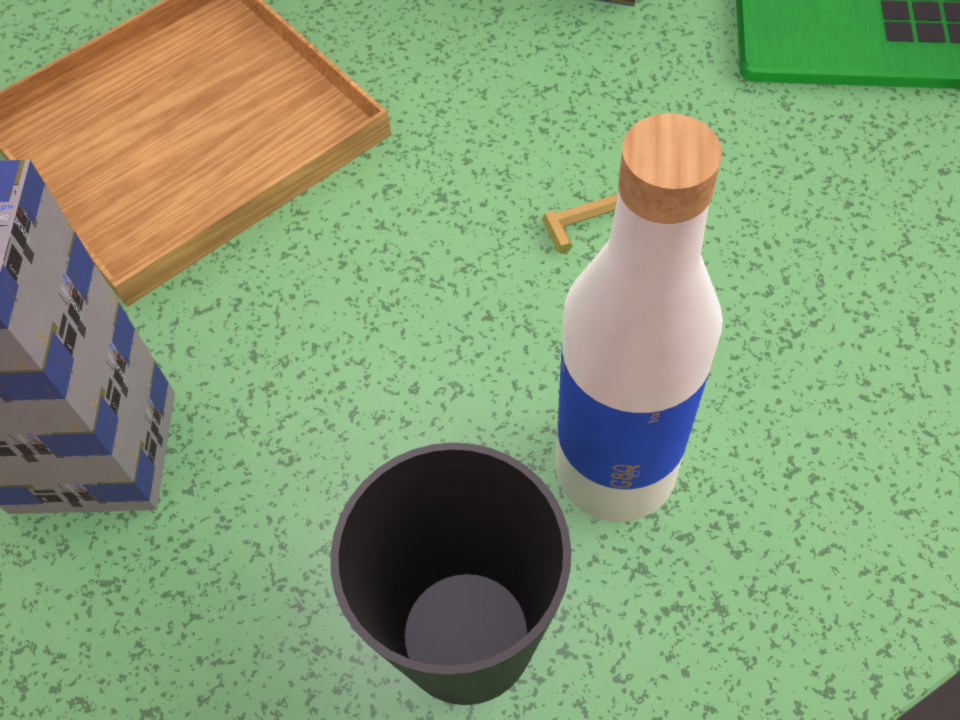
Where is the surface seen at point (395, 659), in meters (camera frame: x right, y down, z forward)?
(-0.029, 0.104, 0.358)

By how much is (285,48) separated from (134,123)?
107mm

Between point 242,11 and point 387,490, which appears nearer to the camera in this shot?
point 387,490

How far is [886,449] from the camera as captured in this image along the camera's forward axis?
51.3cm

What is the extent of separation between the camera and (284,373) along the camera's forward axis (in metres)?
0.548

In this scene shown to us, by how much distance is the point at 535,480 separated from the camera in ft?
1.278

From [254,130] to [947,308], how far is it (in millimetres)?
411

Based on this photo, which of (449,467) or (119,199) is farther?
(119,199)

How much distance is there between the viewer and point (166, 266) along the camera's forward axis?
22.55 inches

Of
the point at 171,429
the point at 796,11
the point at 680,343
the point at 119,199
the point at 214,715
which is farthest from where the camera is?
the point at 796,11

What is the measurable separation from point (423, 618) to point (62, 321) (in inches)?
8.03

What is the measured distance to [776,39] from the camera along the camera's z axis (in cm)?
64.0

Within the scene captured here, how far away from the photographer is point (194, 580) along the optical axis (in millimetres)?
493

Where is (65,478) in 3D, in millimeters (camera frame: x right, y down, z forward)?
(-191, 55, 477)

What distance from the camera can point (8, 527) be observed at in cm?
51.0

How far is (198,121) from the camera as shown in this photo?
63.7cm

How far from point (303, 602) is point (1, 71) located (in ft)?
1.376
